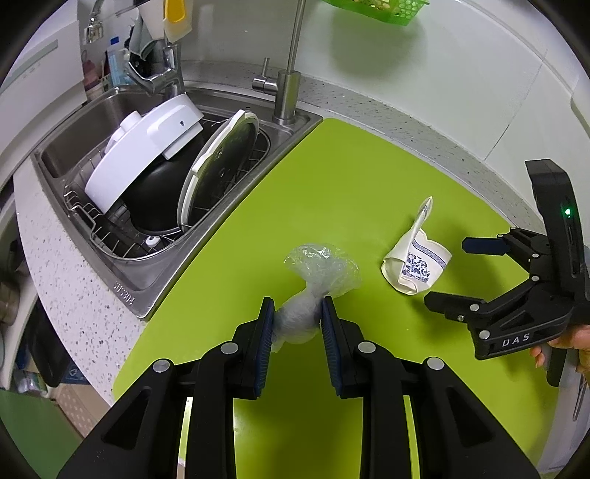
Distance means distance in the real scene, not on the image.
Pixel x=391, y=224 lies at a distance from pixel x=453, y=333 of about 5.7 inches.
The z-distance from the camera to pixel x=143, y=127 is 7.5 inches.
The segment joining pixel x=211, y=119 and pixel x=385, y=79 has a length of 12.4 inches.
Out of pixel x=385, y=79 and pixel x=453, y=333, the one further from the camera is pixel x=385, y=79.
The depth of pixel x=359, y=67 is 11.4 inches.
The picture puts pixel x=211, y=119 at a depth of 13.1 inches.
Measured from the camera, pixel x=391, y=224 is 9.7 inches away.
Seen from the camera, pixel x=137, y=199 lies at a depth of 9.3 inches.
